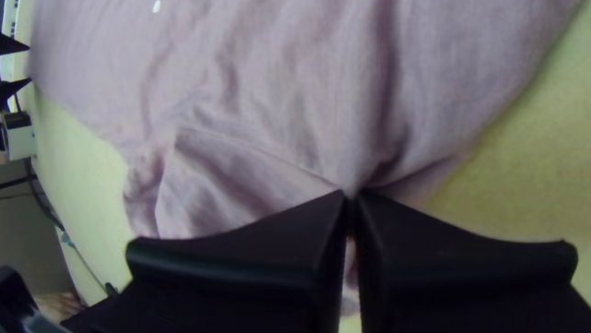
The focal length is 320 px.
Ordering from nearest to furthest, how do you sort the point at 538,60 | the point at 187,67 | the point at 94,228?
the point at 538,60, the point at 187,67, the point at 94,228

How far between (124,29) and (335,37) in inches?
6.22

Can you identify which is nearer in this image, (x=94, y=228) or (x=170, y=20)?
(x=170, y=20)

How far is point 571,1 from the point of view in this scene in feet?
0.197

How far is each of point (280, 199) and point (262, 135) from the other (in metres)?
0.028

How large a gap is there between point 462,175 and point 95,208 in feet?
1.052

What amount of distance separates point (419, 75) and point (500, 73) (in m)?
0.026

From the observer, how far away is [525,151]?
0.085 m

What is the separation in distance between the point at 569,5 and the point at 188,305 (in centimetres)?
12.3

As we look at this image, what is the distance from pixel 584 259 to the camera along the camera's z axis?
81 millimetres

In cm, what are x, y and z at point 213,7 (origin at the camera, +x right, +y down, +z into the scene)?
(-4.1, -7.2, 13.2)

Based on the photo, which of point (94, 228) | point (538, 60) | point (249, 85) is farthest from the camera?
point (94, 228)

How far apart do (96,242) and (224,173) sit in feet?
0.908

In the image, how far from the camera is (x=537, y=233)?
0.089 m

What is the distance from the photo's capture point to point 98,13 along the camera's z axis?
7.71 inches

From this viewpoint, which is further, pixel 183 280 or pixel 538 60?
pixel 538 60

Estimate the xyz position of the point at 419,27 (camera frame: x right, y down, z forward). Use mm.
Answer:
(39, -44, 87)

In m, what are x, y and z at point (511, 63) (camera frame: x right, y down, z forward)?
(0.064, -0.029, 0.075)

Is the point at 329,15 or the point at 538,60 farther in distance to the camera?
the point at 329,15

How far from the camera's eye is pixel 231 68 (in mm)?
129

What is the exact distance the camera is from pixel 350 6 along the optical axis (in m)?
0.097

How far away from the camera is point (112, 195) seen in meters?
0.239

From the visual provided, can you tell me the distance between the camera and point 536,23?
6.7cm
